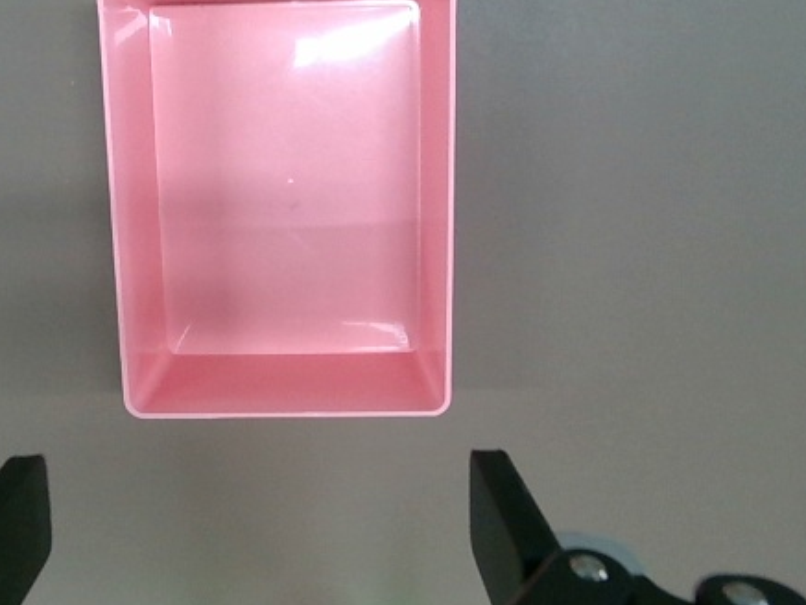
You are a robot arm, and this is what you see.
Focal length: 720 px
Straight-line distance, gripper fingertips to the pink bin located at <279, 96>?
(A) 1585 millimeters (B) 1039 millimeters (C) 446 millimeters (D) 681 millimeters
C
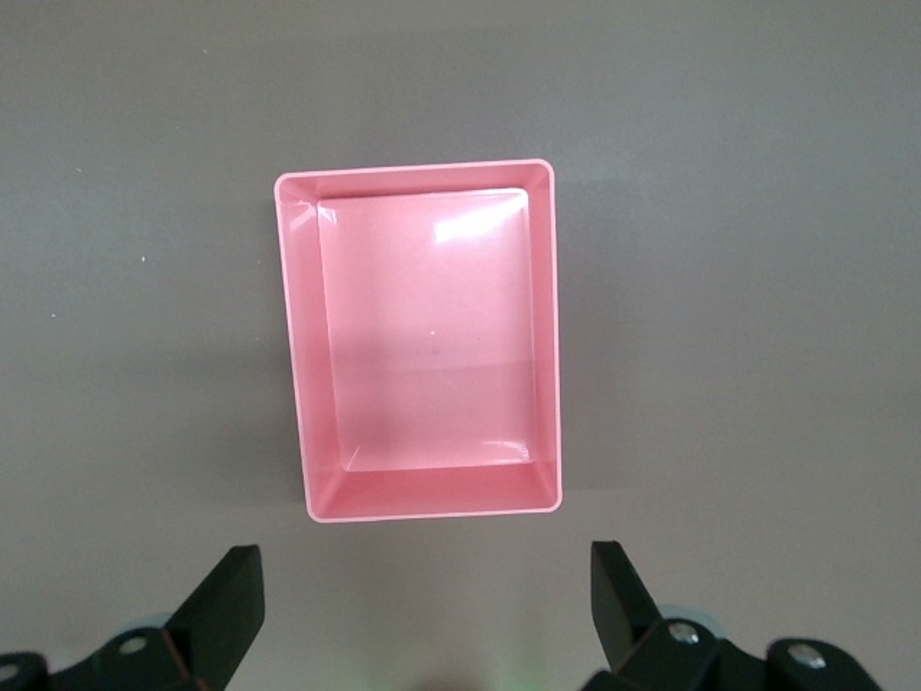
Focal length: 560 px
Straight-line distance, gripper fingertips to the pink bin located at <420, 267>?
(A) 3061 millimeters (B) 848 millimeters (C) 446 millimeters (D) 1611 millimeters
C
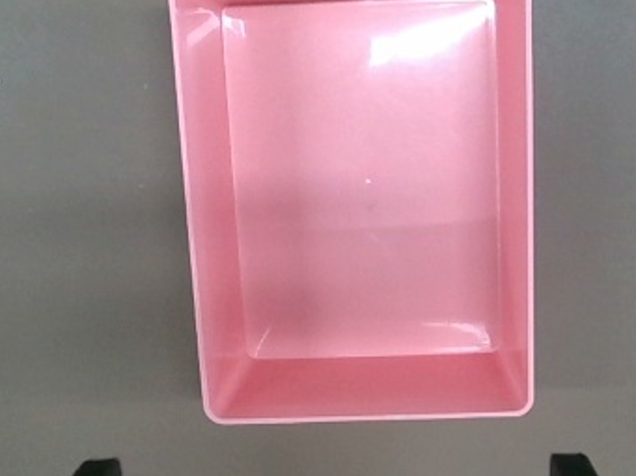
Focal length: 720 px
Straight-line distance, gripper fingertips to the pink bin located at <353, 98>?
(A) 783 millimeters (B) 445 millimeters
B
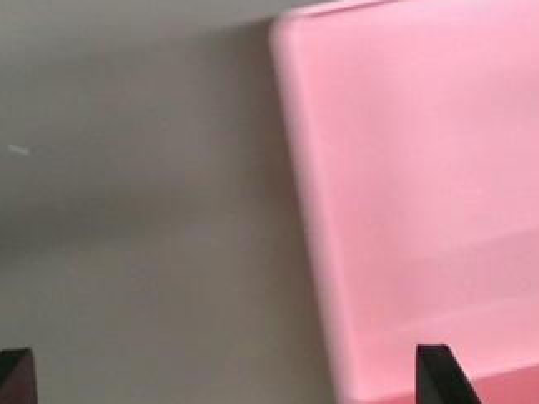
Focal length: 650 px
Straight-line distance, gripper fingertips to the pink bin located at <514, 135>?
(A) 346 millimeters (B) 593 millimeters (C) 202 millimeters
A
